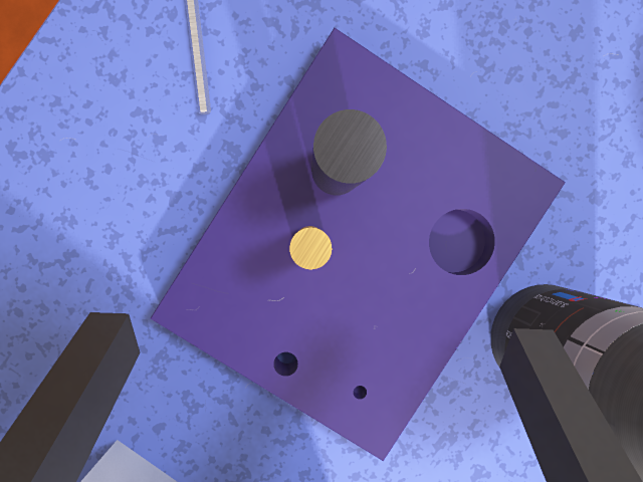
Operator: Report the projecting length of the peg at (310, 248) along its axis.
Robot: 4.3 centimetres
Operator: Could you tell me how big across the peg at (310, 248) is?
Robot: 1.4 centimetres
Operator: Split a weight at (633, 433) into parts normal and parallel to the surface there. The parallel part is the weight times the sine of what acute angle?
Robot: 63 deg
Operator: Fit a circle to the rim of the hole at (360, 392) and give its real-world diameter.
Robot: 0.6 centimetres
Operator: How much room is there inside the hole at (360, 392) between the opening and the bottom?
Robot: 0.6 centimetres
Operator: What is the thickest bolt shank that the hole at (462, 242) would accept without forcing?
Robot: 2.9 centimetres
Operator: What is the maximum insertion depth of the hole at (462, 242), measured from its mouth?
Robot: 1.0 centimetres
